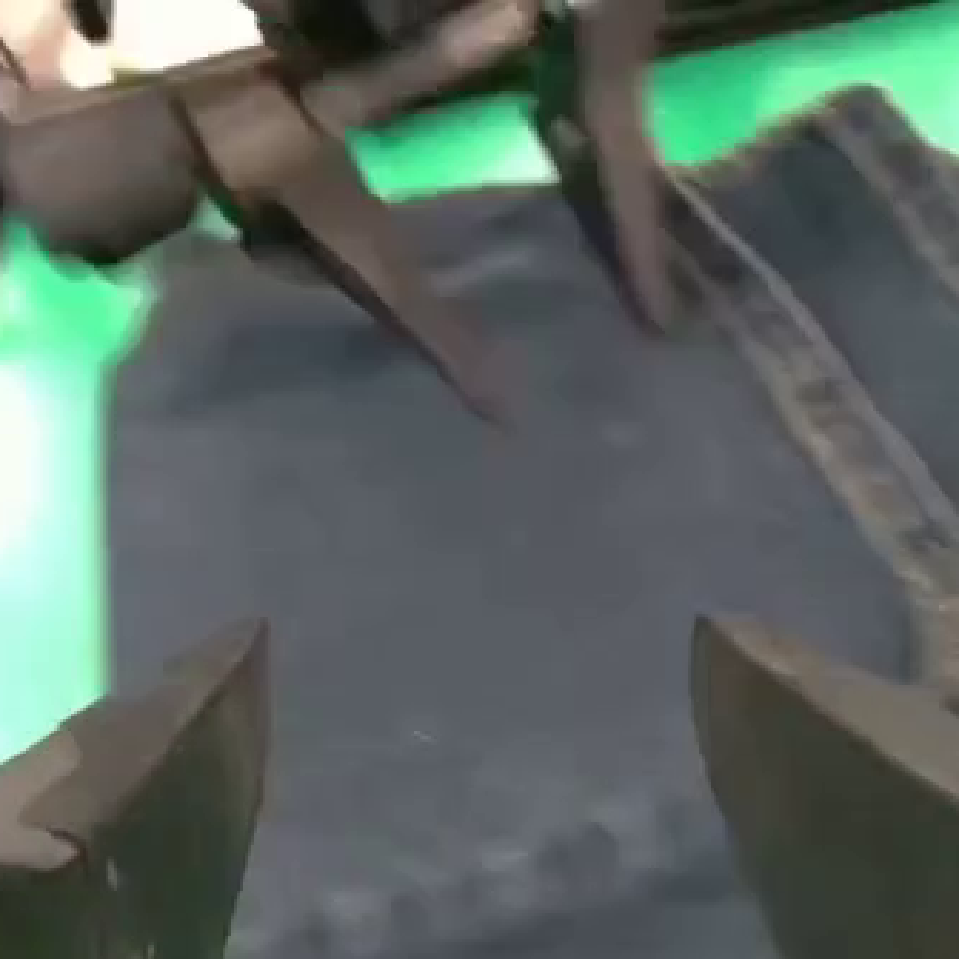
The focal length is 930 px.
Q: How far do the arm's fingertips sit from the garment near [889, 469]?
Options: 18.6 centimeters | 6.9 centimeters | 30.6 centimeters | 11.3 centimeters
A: 18.6 centimeters
